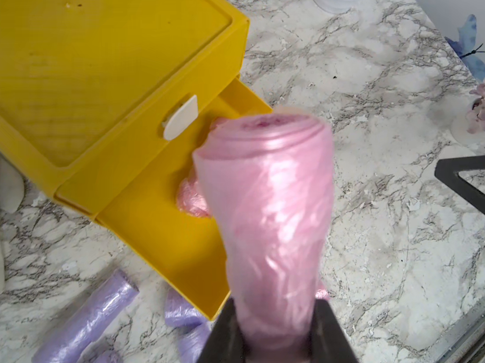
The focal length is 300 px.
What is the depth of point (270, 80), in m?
0.494
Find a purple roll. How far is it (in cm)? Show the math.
Location: (58, 354)
Endpoints: (73, 315), (97, 339)
Apparent size = sqrt((97 - 73)**2 + (339 - 315)**2) = 34 px
True size ~ 3.5 cm
Depth = focal length * true size / apparent size = 300 * 3.5 / 34 = 30.9 cm
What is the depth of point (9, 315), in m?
0.318
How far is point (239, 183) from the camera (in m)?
0.066
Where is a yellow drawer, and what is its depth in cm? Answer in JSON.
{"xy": [46, 17], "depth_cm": 20.8}
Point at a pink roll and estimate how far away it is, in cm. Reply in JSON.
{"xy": [264, 160], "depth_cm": 6.5}
